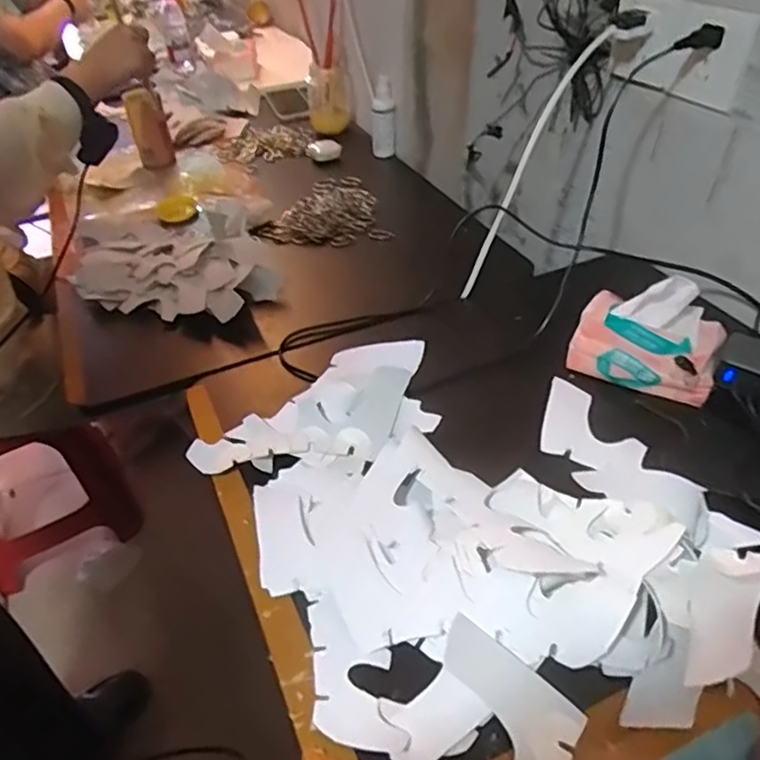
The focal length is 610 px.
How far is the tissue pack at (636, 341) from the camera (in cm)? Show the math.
Endpoints: (581, 311), (718, 351)
True span: about 14.3 cm
Span in pixels = sqrt((718 - 581)^2 + (351 - 311)^2) = 143 px
Depth = focal length * true span / span in pixels = 610 * 14.3 / 143 = 61.0 cm
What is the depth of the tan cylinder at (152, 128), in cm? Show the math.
Endpoints: (136, 86), (161, 169)
True span: about 15.2 cm
Span in pixels = sqrt((161 - 136)^2 + (169 - 86)^2) = 87 px
Depth = focal length * true span / span in pixels = 610 * 15.2 / 87 = 106.6 cm
